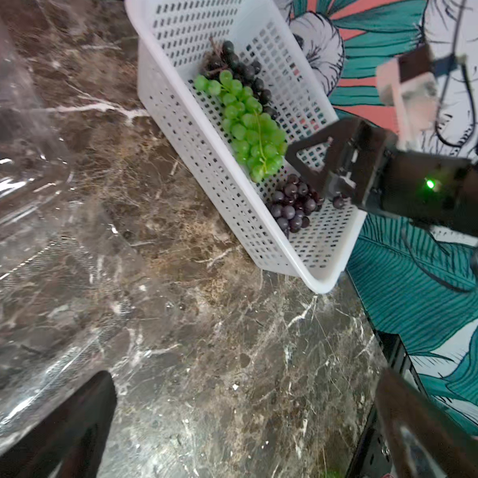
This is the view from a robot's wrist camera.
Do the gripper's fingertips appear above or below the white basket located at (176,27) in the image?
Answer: Below.
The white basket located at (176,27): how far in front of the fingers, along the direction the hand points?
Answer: 31.3 cm.
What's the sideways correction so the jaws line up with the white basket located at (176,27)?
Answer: 7.6 cm left.
